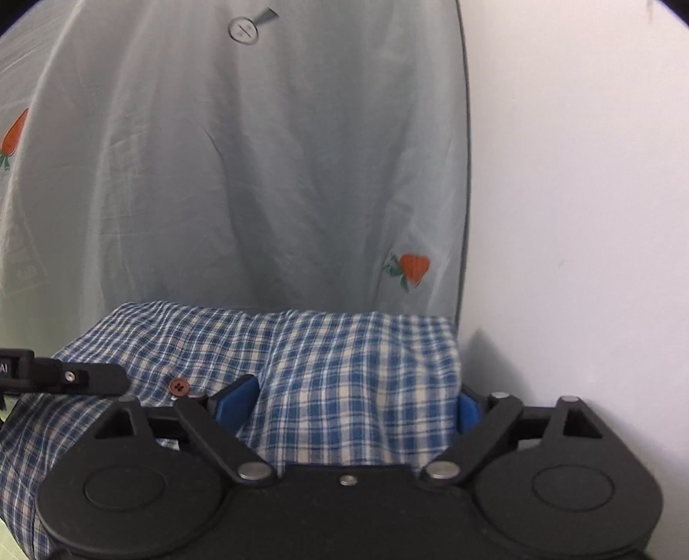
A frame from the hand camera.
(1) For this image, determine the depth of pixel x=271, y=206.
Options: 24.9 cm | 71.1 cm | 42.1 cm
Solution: 24.9 cm
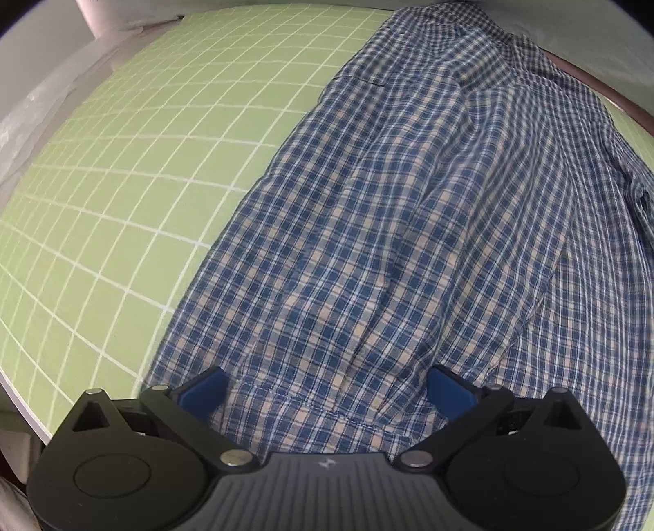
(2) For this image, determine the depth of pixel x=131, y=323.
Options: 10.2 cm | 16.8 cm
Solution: 16.8 cm
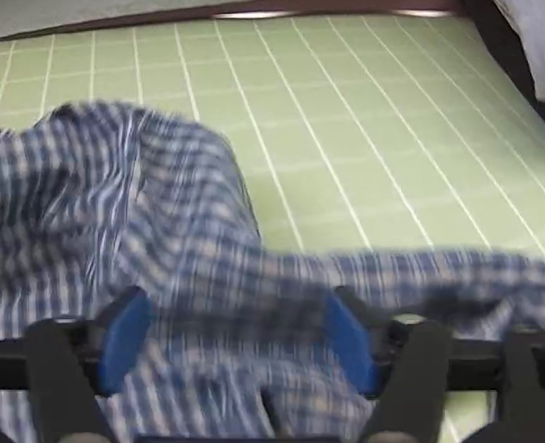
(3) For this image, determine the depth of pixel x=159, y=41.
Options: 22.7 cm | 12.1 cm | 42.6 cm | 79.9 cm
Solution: 42.6 cm
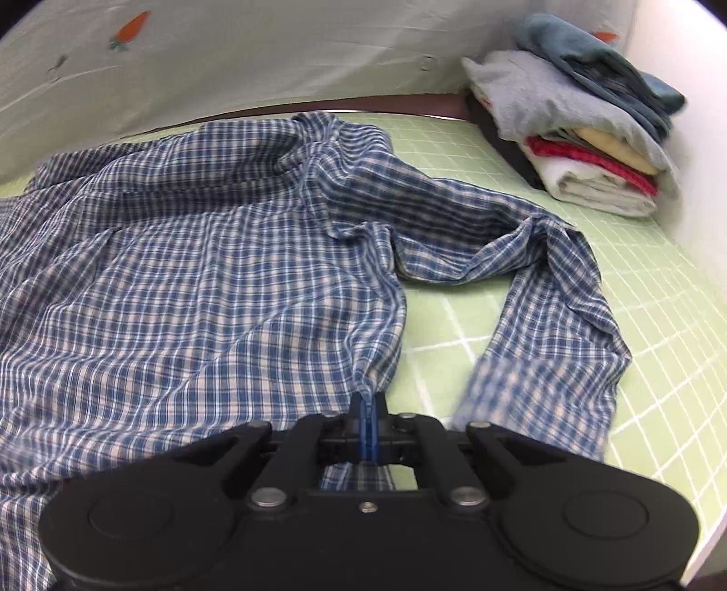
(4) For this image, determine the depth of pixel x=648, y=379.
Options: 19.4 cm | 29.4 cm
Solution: 19.4 cm
